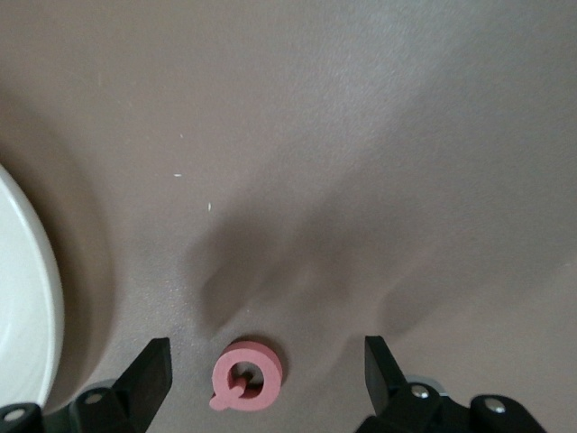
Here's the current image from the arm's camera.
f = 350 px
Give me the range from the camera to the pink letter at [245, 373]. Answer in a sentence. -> It's 17 cm away.
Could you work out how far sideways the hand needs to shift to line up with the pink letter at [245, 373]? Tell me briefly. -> About 1 cm left, I think.
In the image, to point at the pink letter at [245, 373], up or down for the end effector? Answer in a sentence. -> Shift down.
